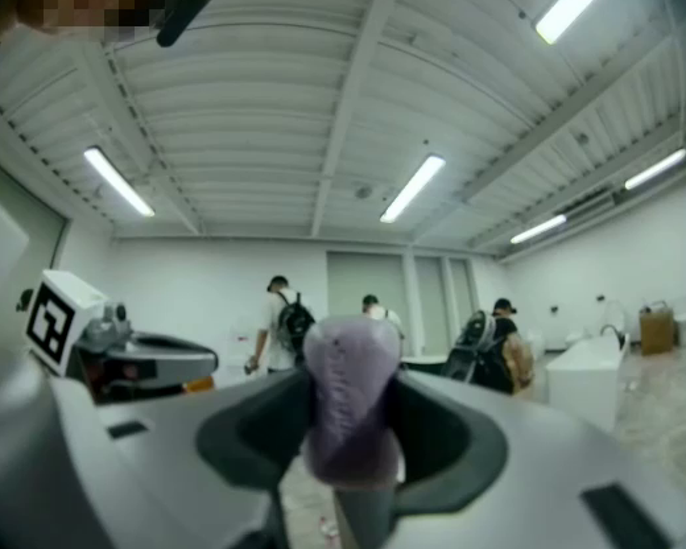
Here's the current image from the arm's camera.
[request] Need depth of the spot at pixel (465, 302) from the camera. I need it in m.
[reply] 4.08 meters.
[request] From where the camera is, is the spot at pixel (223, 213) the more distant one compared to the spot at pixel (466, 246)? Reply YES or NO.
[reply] NO.
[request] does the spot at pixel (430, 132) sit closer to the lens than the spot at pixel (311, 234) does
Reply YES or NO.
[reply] YES.
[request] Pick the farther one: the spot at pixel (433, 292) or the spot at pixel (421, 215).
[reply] The spot at pixel (433, 292).
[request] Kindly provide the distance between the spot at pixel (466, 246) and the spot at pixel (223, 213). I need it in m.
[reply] 4.90 meters.
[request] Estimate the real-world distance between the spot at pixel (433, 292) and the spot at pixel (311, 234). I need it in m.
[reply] 2.74 meters.
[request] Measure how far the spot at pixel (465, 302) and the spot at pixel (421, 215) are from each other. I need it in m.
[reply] 2.41 meters.
